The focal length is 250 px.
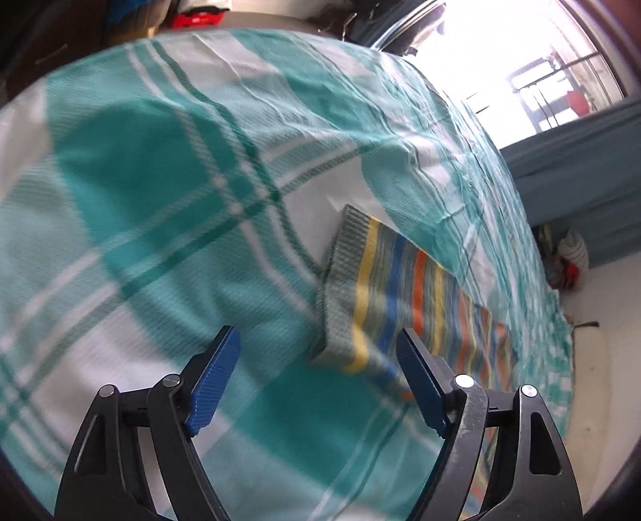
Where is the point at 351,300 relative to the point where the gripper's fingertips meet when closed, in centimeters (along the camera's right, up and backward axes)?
(1.8, 1.6, -0.3)

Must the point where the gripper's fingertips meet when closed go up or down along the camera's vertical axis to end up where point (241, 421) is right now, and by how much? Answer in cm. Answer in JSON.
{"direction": "down", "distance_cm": 3.3}

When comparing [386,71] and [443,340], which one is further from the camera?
[386,71]

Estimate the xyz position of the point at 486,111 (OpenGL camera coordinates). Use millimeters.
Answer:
(1517, 1399, -1522)

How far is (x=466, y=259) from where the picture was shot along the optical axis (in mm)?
237

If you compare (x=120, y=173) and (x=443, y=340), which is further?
(x=443, y=340)

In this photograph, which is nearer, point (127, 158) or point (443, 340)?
point (127, 158)

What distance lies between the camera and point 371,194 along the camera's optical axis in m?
0.165

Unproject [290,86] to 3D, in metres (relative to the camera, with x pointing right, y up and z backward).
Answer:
(-0.021, 0.134, -0.149)

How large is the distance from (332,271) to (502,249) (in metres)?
0.417

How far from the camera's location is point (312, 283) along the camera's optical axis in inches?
4.97

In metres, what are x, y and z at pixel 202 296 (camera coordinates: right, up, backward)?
(-0.048, -0.013, -0.094)

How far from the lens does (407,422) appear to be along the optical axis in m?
0.139

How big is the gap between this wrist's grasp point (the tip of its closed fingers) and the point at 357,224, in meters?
0.068

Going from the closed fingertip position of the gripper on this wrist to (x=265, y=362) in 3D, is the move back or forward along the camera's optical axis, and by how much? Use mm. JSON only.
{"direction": "back", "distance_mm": 27}

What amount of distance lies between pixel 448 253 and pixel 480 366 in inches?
5.20

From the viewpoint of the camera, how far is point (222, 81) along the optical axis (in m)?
0.116

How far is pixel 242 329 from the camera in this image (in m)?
0.101

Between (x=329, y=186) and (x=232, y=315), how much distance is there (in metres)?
0.092

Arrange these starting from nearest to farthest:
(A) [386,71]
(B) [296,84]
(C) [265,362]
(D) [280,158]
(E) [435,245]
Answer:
(C) [265,362] → (D) [280,158] → (B) [296,84] → (E) [435,245] → (A) [386,71]

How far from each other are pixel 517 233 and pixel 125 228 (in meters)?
0.868

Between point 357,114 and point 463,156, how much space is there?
11.47 inches

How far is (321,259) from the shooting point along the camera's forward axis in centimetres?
13.4

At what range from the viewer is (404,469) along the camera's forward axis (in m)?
0.121

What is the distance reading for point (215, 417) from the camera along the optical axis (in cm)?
8.3

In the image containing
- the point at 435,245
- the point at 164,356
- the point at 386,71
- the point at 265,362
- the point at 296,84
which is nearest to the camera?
the point at 164,356

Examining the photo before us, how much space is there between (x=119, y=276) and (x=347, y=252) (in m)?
0.117
